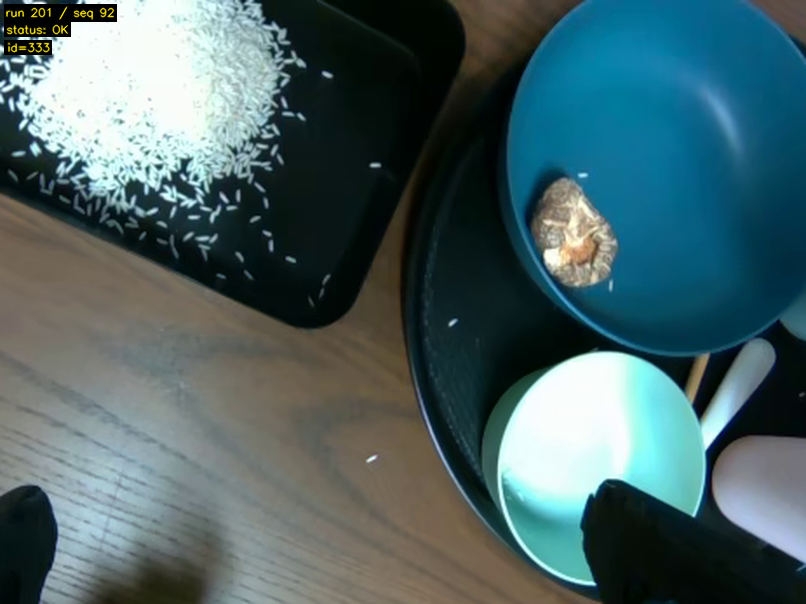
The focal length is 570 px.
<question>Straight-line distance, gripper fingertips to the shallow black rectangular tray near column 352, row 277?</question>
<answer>about 221 mm</answer>
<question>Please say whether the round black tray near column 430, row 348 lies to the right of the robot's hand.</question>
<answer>yes</answer>
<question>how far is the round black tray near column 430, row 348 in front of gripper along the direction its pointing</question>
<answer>about 210 mm</answer>
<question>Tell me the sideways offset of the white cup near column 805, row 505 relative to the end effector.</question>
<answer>right: 246 mm</answer>
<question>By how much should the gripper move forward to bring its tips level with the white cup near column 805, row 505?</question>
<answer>about 142 mm</answer>
